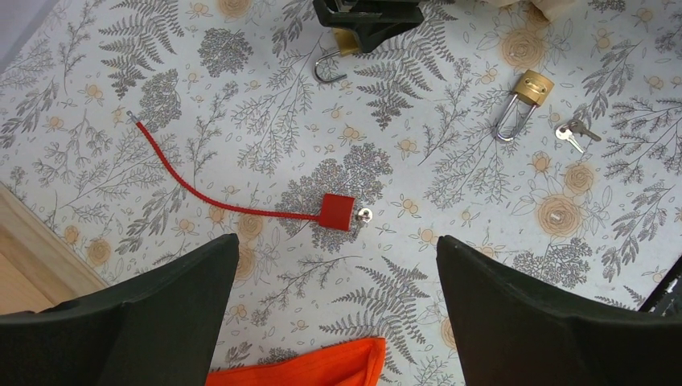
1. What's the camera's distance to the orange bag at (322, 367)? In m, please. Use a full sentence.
The camera is separated from the orange bag at (322, 367) by 0.340 m.
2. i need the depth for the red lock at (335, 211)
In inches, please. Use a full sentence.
The red lock at (335, 211) appears at a camera distance of 13.3 in.
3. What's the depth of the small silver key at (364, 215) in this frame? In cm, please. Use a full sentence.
Along the camera's viewing axis, the small silver key at (364, 215) is 35.3 cm out.
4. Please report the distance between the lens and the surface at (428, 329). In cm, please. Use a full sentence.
Looking through the camera, the surface at (428, 329) is about 34.0 cm away.
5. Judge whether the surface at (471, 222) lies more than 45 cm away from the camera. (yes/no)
No
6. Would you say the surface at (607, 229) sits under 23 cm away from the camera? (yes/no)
No
